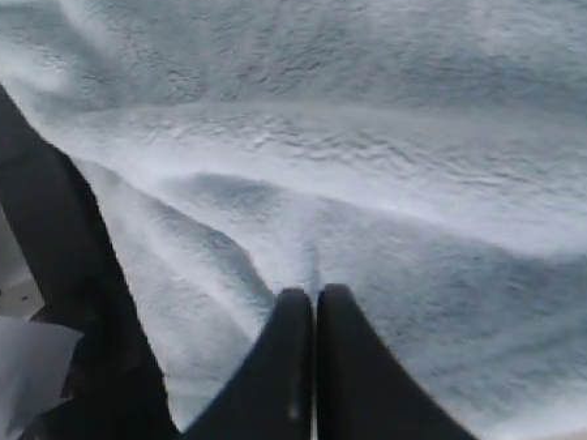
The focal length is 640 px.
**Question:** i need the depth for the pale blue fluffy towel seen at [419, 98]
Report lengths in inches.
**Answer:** 6.3 inches

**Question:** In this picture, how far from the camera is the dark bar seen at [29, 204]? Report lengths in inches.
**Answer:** 18.2 inches

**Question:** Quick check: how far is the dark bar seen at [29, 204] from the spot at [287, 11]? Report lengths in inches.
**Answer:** 13.0 inches

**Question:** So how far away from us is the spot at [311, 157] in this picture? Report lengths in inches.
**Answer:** 6.3 inches

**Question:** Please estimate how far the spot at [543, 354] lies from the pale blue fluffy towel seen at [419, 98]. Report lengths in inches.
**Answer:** 2.6 inches

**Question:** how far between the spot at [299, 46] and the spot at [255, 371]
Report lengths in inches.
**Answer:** 5.0 inches

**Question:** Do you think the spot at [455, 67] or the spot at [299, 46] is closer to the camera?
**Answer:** the spot at [455, 67]

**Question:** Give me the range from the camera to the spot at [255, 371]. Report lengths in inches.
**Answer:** 3.5 inches

